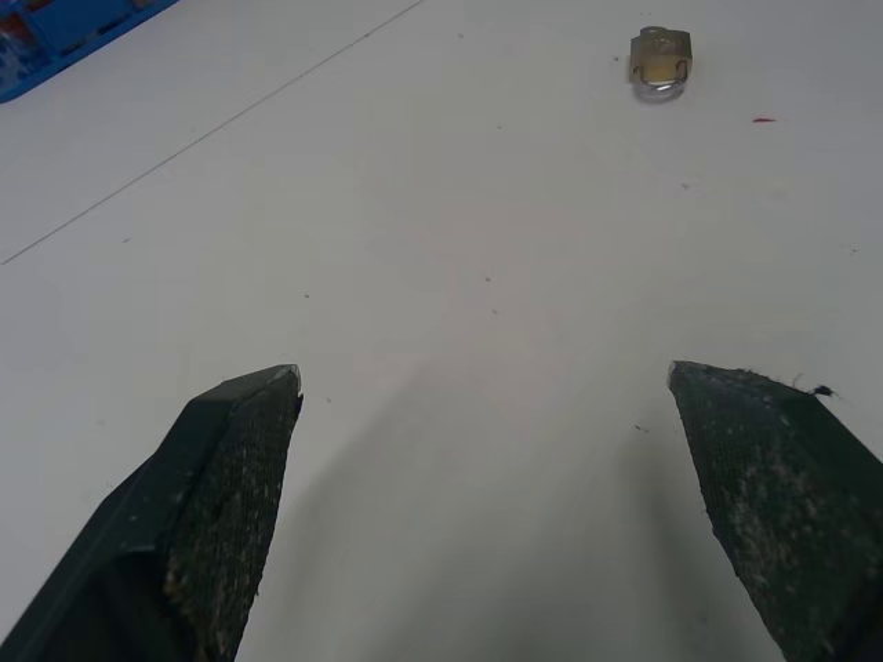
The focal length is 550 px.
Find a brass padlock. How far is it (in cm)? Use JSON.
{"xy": [660, 62], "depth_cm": 19.5}
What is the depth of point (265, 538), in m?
0.083
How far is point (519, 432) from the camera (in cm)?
13.8
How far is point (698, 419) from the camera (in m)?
0.091
